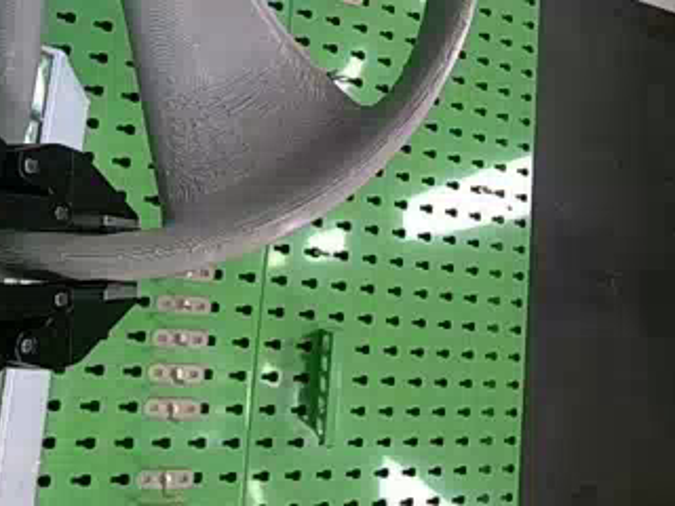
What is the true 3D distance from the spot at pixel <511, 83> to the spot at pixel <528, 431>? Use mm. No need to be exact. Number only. 686
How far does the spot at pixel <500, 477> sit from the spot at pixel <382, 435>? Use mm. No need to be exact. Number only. 245
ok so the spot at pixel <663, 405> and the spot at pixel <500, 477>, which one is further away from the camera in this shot spot at pixel <663, 405>
